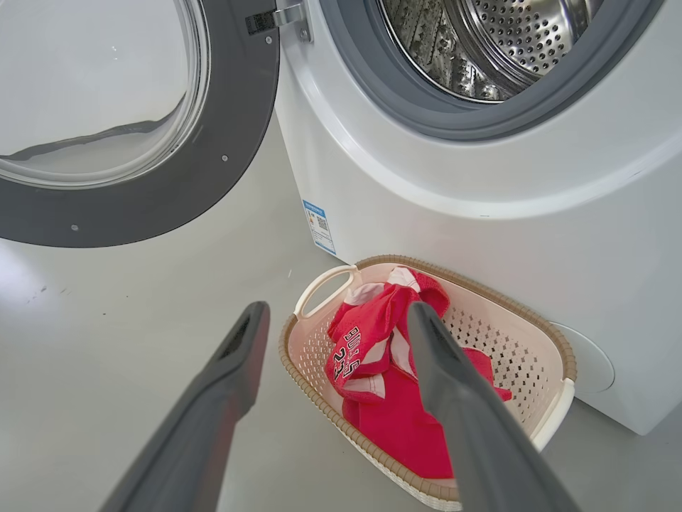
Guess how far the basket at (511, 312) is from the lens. 405 mm
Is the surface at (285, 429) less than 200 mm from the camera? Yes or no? No
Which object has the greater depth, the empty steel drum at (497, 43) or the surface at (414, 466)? The empty steel drum at (497, 43)
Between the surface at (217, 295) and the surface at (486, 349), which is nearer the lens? The surface at (486, 349)
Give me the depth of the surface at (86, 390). 594 mm
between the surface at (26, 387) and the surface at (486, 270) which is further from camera The surface at (26, 387)
